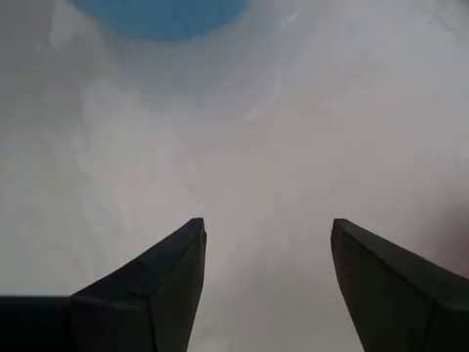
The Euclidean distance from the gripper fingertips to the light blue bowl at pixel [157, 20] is 16.7 cm.
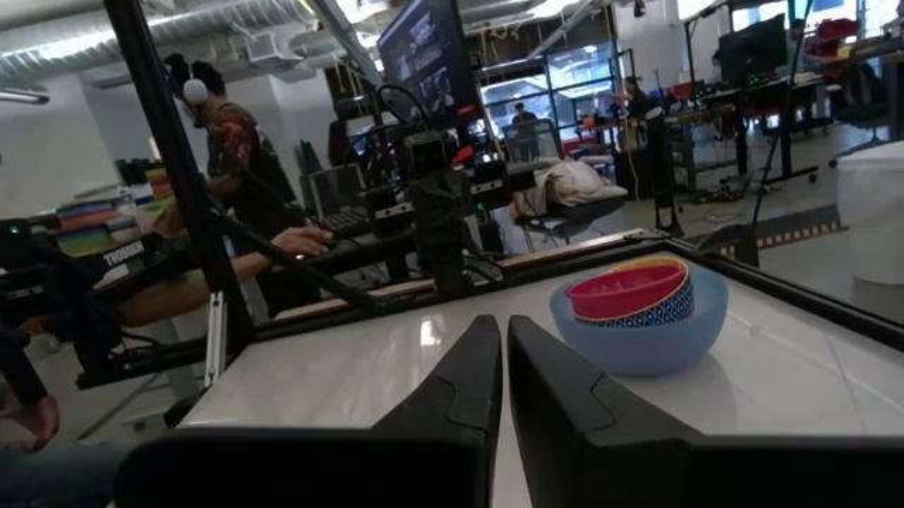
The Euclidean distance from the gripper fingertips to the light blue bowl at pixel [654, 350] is 33.3 cm.
